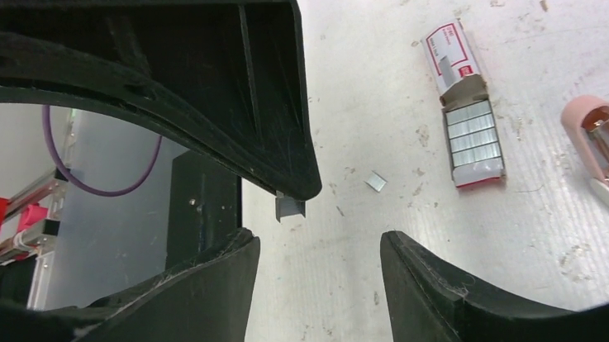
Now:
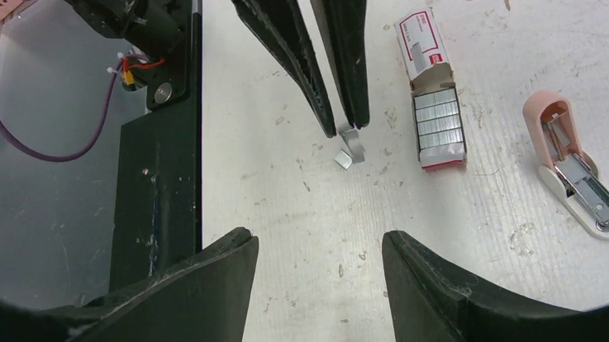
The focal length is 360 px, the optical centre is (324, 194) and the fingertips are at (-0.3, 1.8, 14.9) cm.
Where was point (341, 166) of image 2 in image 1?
[373, 188]
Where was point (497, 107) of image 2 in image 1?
[537, 117]
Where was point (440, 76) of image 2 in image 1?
[471, 88]
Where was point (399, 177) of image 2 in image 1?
[434, 197]
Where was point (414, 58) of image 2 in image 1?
[443, 72]
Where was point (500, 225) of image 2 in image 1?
[548, 247]
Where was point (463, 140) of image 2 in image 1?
[500, 154]
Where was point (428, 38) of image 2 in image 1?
[456, 50]
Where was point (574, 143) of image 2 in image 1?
out of view
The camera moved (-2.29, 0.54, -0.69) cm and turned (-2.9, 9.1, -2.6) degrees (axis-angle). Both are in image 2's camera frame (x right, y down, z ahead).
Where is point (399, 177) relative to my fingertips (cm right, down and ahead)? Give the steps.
In image 1: (434, 197)
Lens distortion: small
Corrected for the turn = (434, 197) rotated by (2.9, -9.1, 2.6) degrees = (374, 182)
Disparity in x = 374 - 399 = -25 px
Pixels from centre = 374 - 324 = 50 px
Depth = (focal length * move right - pixels from centre * move ahead) / disparity = (360 * (-2.29) - 50 * (-0.69)) / (-25) = (-824.4 - (-34.5)) / (-25) = -789.9 / (-25) = 31.6 cm
Right of the camera = (x - centre x) * depth / focal length = (399 - 324) * 31.6 / 360 = 6.6 cm
Down from the camera = (y - centre y) * depth / focal length = (177 - 194) * 31.6 / 360 = -1.5 cm
From the fingertips = (right, down, depth) - fingertips = (6.6, -1.5, 31.6) - (-0.3, 1.8, 14.9) = (6.9, -3.3, 16.7) cm
If I closed now, would that point be between the fingertips? no
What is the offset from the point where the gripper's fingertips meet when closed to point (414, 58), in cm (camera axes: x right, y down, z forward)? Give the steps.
In image 1: (443, 72)
Lens distortion: small
Corrected for the turn = (443, 72) rotated by (2.9, -9.1, 2.6) degrees = (389, 61)
Disparity in x = 389 - 414 = -25 px
Pixels from centre = 389 - 324 = 65 px
Depth = (focal length * move right - pixels from centre * move ahead) / disparity = (360 * (-2.29) - 65 * (-0.69)) / (-25) = (-824.4 - (-44.85)) / (-25) = -779.55 / (-25) = 31.2 cm
Right of the camera = (x - centre x) * depth / focal length = (414 - 324) * 31.2 / 360 = 7.8 cm
Down from the camera = (y - centre y) * depth / focal length = (58 - 194) * 31.2 / 360 = -11.8 cm
From the fingertips = (right, down, depth) - fingertips = (7.8, -11.8, 31.2) - (-0.3, 1.8, 14.9) = (8.1, -13.6, 16.3) cm
If I closed now, would that point be between the fingertips? no
